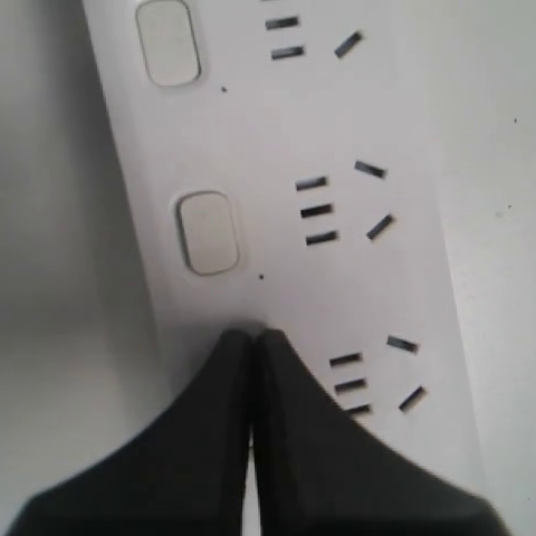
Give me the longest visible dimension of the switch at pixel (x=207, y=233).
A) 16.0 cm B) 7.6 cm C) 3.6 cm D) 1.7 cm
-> D)
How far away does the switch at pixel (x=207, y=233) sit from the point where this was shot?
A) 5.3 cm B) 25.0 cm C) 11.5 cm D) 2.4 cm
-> C)
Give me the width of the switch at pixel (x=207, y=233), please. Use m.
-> 0.012 m
